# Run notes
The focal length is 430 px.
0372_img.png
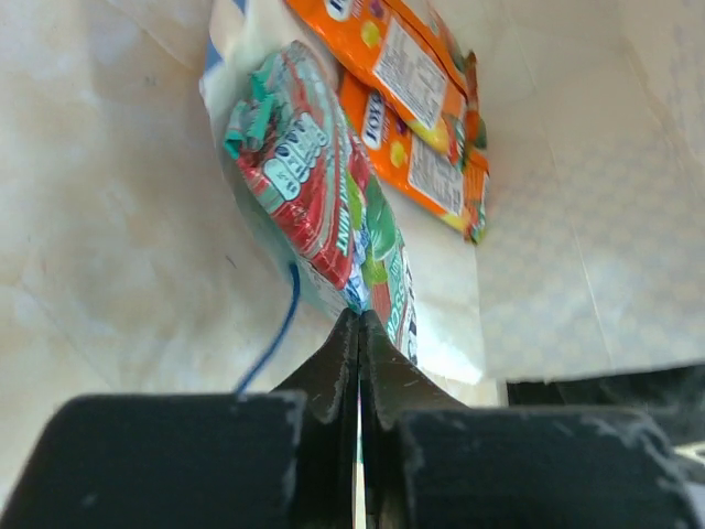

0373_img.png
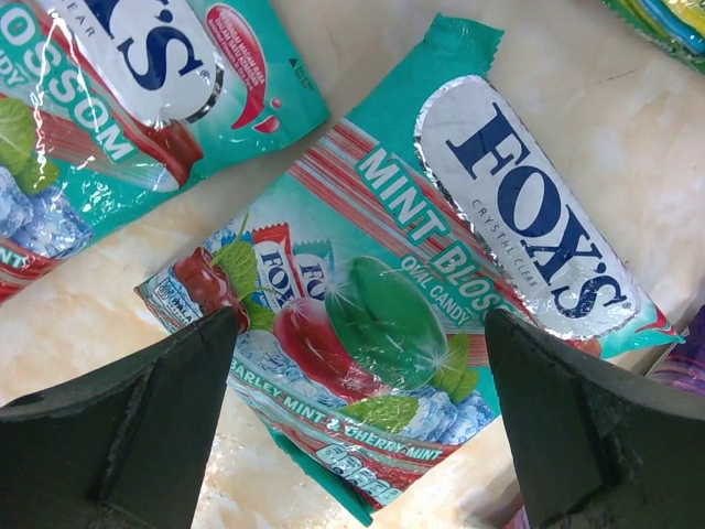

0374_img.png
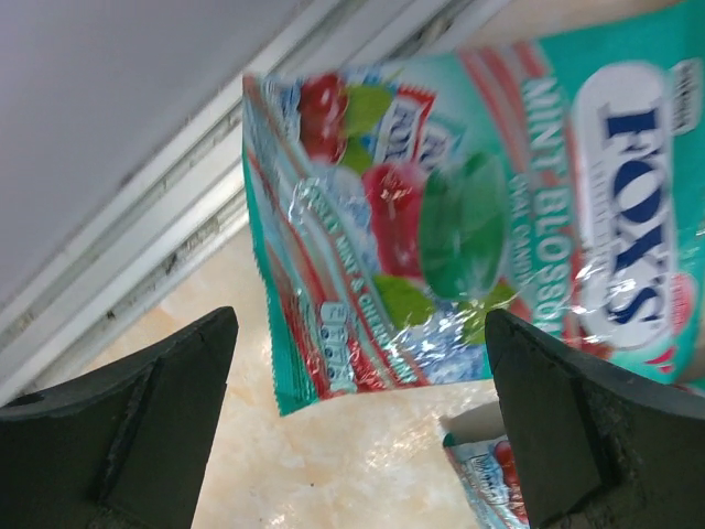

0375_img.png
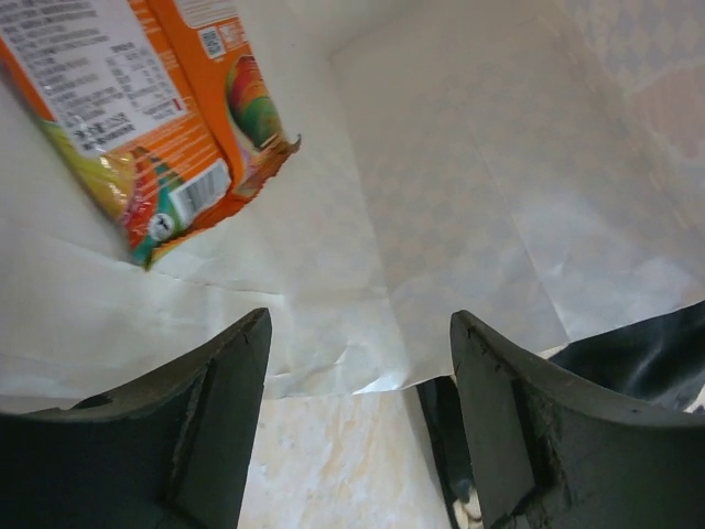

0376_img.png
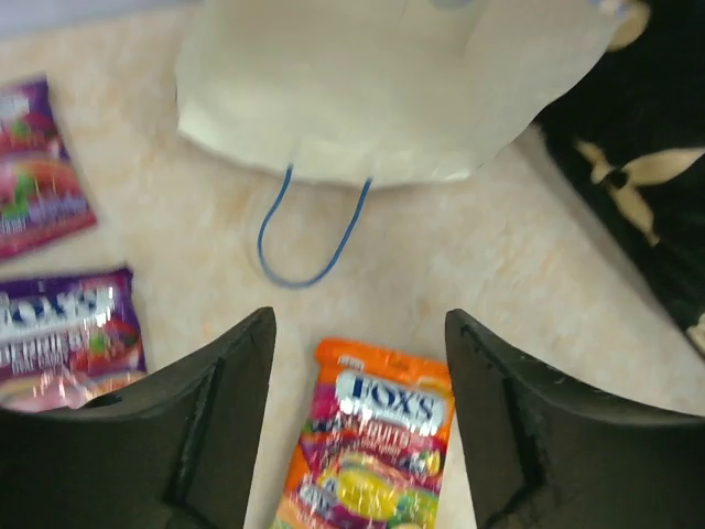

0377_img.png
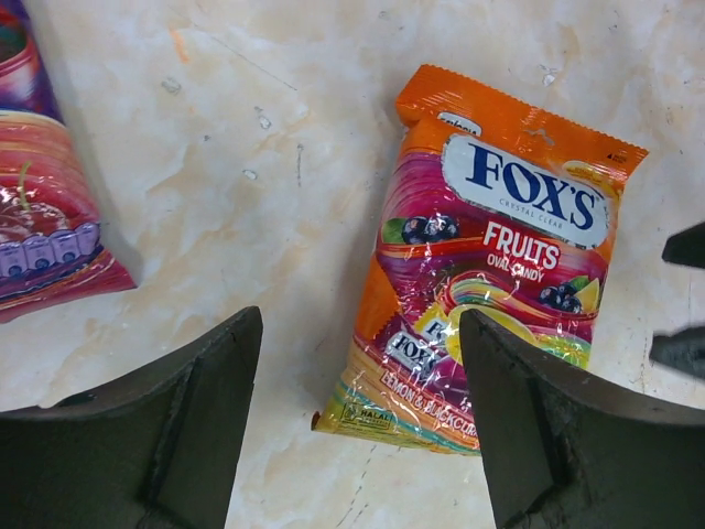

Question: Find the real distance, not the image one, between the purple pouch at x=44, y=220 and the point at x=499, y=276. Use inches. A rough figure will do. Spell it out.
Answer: seven inches

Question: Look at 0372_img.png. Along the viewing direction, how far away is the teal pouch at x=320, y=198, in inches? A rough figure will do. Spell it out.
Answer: five inches

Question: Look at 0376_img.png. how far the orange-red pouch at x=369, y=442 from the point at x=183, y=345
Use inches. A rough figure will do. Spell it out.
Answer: seven inches

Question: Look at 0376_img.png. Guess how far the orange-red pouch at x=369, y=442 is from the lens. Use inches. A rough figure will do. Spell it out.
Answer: thirteen inches

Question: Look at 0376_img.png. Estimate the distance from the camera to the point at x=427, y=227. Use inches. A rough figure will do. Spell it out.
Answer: eighteen inches

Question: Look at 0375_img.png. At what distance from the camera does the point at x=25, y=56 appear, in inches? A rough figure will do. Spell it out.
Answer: five inches

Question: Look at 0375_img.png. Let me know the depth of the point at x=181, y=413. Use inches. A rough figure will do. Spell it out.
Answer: three inches

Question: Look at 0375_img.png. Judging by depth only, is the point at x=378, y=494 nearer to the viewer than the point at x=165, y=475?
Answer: no

